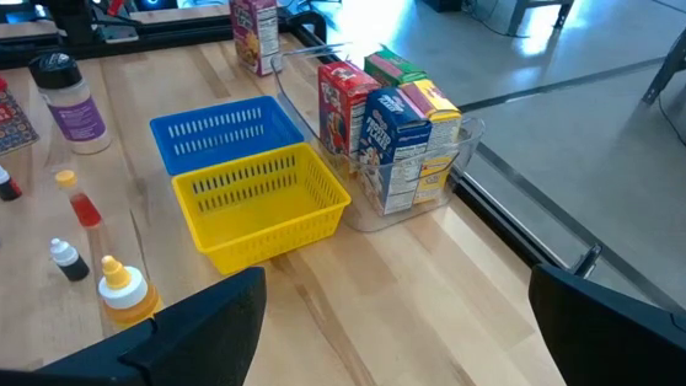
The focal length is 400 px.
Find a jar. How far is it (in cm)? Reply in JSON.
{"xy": [65, 91], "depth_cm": 44.6}
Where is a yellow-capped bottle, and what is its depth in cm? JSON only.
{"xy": [130, 295], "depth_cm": 27.1}
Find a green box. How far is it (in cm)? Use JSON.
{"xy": [387, 66], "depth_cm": 46.4}
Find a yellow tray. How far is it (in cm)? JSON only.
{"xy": [264, 202], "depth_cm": 46.8}
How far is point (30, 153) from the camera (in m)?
0.495
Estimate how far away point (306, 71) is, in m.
0.703
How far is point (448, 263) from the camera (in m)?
0.433
